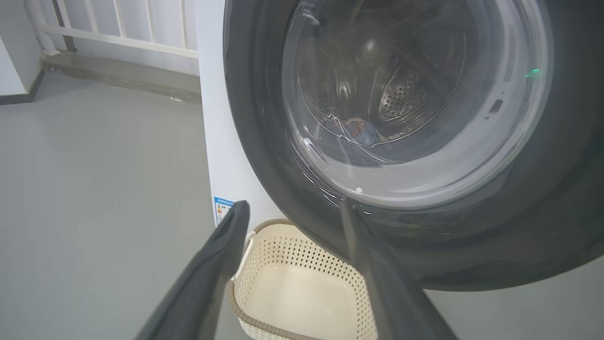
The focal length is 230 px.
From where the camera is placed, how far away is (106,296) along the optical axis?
0.433 m

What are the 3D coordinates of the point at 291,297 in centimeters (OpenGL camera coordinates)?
(-2.4, -29.5, -50.8)

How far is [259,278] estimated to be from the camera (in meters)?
0.519

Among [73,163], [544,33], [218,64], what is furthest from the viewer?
[73,163]

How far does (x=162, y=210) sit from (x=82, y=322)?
0.926 ft

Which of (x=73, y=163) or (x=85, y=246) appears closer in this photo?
(x=85, y=246)

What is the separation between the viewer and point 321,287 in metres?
0.536

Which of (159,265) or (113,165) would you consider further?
(113,165)

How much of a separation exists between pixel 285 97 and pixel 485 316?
675 millimetres

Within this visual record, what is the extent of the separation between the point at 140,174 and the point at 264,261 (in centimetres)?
49.6

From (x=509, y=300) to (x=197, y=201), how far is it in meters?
0.877

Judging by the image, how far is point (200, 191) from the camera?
69.3cm

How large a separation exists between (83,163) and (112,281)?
47.1 centimetres

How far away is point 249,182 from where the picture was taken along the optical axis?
0.485 metres

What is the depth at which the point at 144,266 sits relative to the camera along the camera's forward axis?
49.5 centimetres

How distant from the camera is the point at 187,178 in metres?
0.734

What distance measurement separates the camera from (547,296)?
59.3 centimetres

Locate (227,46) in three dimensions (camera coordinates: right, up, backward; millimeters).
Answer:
(-105, 164, -320)

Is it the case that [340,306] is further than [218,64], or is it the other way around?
[340,306]

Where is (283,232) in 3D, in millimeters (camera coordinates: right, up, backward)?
(-41, -151, -511)

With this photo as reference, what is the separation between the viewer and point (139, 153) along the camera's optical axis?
0.795 meters

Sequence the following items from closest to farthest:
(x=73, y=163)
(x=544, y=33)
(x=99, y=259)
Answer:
1. (x=544, y=33)
2. (x=99, y=259)
3. (x=73, y=163)

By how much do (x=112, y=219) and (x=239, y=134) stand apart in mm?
460
